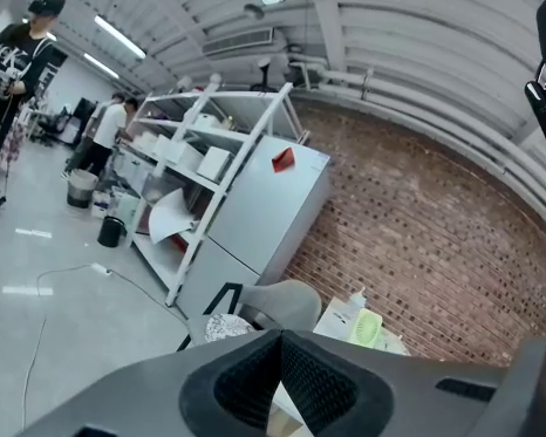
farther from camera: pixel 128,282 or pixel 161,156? pixel 161,156
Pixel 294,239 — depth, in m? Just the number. 1.29
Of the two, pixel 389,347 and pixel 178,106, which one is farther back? pixel 178,106
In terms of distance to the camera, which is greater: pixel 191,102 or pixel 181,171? pixel 191,102
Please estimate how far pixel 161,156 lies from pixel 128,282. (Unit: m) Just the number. 1.25
